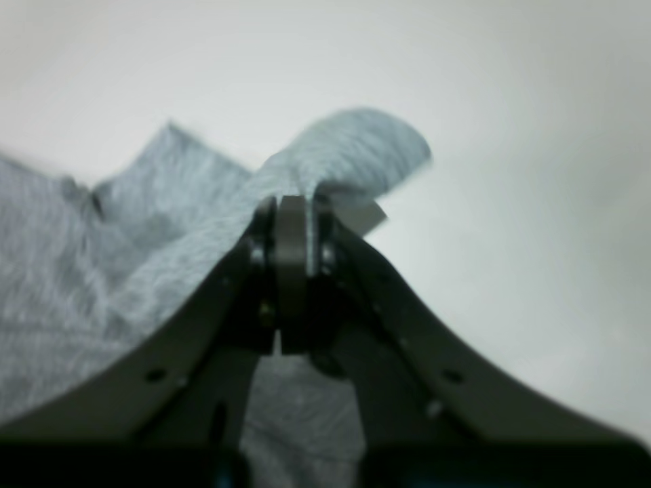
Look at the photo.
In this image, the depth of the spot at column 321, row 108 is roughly 217mm.
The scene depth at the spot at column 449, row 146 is 209mm.
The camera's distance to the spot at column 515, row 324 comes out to 196mm.
